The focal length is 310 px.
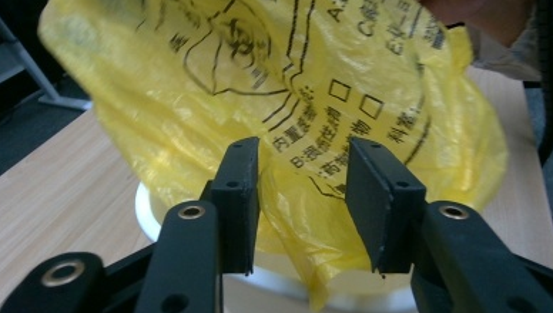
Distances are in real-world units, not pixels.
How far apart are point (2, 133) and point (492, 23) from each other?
2.148 metres

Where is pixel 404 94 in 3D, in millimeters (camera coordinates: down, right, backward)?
(-27, 55, -133)

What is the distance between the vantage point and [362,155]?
9.6cm

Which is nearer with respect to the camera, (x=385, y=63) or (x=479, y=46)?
(x=385, y=63)

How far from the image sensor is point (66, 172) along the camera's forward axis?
0.389m

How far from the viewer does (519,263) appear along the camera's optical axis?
0.182 feet

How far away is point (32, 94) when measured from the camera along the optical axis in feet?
6.049

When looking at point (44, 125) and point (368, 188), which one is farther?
point (44, 125)

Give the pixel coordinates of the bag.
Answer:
(262,74)

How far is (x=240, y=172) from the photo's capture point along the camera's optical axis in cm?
8.7

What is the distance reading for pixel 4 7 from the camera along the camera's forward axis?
1590 millimetres

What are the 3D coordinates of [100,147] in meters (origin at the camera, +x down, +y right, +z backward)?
(-0.012, -0.237, -0.418)

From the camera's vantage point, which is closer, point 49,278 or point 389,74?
point 49,278

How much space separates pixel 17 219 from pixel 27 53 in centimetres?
175.2

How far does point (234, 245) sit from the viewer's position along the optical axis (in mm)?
84

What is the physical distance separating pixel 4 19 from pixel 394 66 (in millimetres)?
2103

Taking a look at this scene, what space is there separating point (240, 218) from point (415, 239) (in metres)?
0.045

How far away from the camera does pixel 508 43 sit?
0.758 feet
